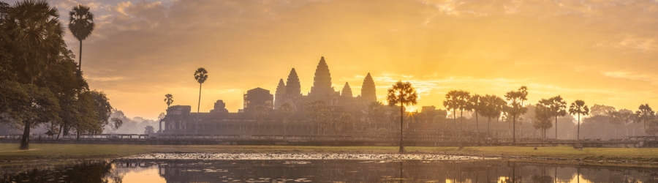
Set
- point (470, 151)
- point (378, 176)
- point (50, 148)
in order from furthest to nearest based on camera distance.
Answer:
point (470, 151) → point (50, 148) → point (378, 176)

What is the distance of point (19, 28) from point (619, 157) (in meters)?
48.4

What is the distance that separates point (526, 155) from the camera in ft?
188

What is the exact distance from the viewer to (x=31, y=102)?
4409cm

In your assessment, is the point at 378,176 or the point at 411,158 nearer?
the point at 378,176

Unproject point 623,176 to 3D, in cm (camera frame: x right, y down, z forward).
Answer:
(1691, 485, 3275)

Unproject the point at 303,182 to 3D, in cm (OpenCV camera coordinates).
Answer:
(-123, 445, 2784)

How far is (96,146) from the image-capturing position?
6366 centimetres

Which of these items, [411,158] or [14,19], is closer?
[14,19]

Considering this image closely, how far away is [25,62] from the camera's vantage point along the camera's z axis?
127 ft

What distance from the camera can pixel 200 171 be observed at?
1342 inches

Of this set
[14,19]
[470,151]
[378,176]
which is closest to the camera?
[378,176]

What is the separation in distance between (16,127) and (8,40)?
845 cm

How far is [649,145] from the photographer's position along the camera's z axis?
72.7 metres

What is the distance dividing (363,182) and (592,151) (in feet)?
139

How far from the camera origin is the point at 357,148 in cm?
7494

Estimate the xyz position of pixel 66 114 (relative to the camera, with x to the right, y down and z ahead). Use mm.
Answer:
(-22717, 1991, 49250)

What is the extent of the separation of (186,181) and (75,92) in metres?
27.8

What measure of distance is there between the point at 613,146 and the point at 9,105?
7083cm

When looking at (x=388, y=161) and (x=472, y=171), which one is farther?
(x=388, y=161)

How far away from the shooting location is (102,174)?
31156mm

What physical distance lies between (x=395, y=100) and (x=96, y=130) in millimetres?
37608

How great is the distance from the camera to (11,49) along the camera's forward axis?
3903cm
